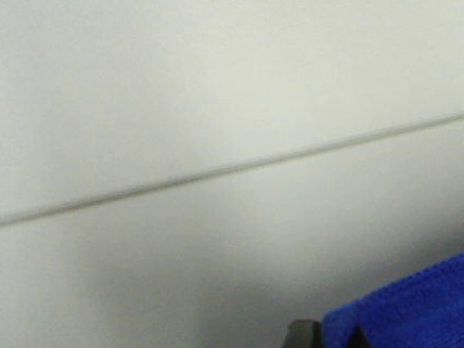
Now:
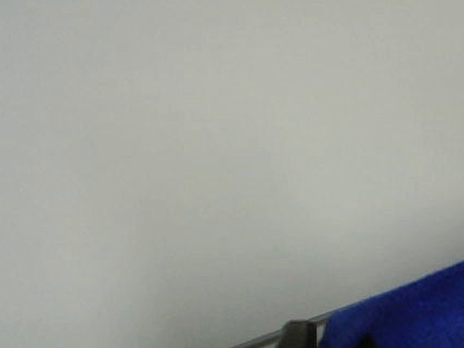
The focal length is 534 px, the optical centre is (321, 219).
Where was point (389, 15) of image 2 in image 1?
out of view
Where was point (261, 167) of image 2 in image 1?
[196, 16]
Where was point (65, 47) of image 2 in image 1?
out of view
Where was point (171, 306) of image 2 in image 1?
[107, 137]
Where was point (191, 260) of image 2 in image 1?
[126, 98]
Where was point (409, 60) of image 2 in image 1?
out of view
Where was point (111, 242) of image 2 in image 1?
[46, 68]
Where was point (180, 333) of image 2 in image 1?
[116, 162]
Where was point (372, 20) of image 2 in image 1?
out of view
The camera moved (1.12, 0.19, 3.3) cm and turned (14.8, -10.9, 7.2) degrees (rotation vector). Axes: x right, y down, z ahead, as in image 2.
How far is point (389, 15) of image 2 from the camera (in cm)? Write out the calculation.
Match in image 1: out of view, so can't triangulate
Estimated depth ≈ 30.3 cm
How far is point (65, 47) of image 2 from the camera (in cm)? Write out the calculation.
Match in image 1: out of view, so can't triangulate
Estimated depth ≈ 26.0 cm
